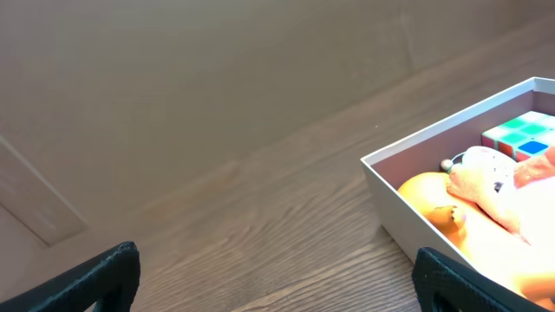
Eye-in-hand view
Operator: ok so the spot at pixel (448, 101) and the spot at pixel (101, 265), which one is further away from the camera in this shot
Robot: the spot at pixel (448, 101)
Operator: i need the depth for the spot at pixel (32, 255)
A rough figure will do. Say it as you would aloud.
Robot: sixty-two centimetres
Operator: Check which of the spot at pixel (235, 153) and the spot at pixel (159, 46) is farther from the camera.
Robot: the spot at pixel (235, 153)
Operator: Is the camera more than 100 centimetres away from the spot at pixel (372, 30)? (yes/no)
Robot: no
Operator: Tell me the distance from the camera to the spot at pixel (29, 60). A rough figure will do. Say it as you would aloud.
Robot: forty-nine centimetres
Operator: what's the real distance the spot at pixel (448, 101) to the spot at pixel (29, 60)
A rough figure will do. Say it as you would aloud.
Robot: seventy-three centimetres
